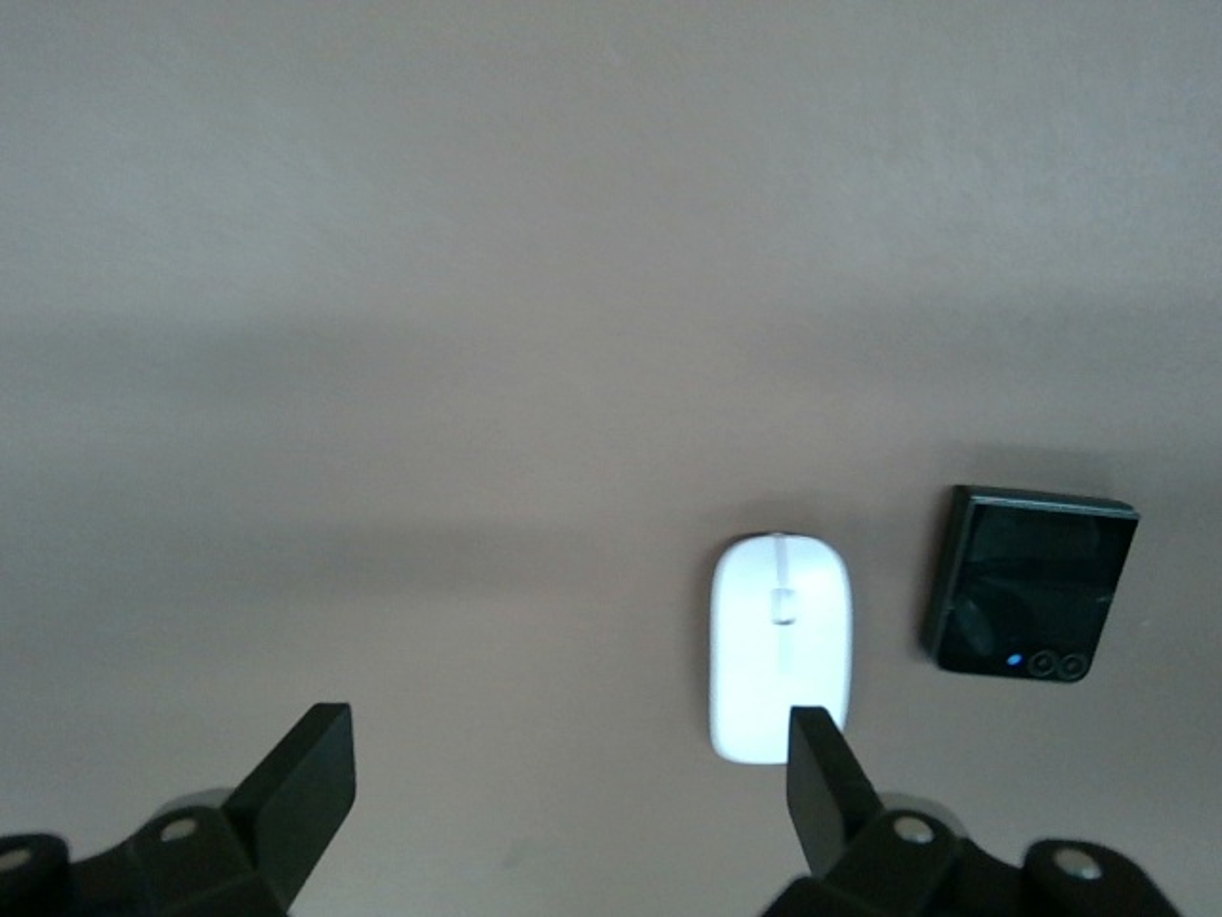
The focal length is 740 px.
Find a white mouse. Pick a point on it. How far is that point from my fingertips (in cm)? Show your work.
Where the fingertips would meet: at (570, 746), depth ≈ 16.4 cm
White mouse: at (783, 606), depth ≈ 30.5 cm
Ahead = object depth − fingertip depth = 30.5 − 16.4 = 14.1 cm
Right of the fingertips ≈ 7.9 cm
Down from the fingertips ≈ -0.5 cm
Total distance = √(ahead² + right² + down²) = √(14.1² + 7.9² + (-0.5)²) = 16.2 cm
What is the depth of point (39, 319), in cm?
30.0
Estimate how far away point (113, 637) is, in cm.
33.7
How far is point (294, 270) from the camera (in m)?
0.294
